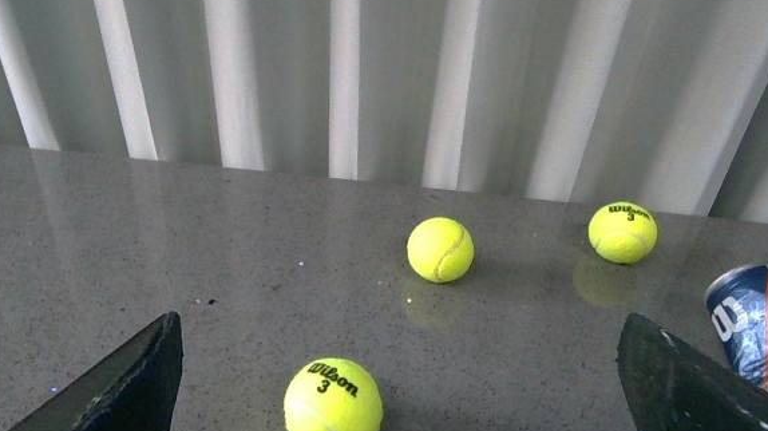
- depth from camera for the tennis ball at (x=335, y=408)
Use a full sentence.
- Measured from the camera, the tennis ball at (x=335, y=408) is 34 centimetres away.
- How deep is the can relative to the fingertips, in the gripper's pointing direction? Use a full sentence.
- Ignoring sideways offset, the can is ahead of the fingertips along the tool axis by 25 centimetres.
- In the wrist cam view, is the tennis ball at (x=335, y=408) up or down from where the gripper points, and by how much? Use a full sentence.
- Relative to where the jaws point in the wrist view, the tennis ball at (x=335, y=408) is 20 centimetres down.
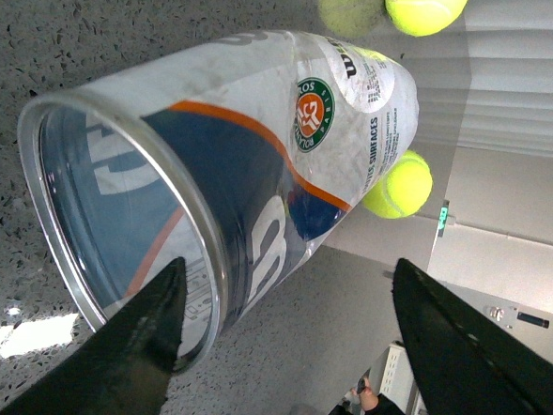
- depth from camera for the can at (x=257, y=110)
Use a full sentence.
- Measured from the camera, the can is 11 centimetres away.
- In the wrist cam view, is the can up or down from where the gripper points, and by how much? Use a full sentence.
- Relative to where the jaws point in the wrist view, the can is 4 centimetres up.
